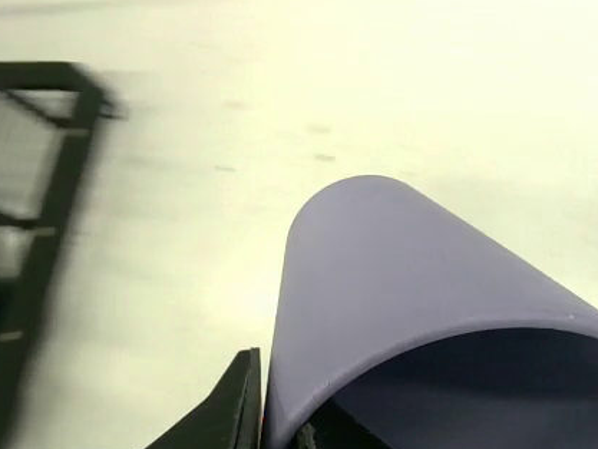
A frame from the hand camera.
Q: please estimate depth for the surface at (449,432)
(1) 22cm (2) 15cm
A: 2
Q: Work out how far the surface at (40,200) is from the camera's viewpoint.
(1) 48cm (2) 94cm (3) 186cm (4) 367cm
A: 1
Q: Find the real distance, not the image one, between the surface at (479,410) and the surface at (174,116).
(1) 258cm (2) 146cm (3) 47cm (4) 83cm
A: 3
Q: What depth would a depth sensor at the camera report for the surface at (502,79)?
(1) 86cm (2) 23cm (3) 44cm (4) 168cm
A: 3
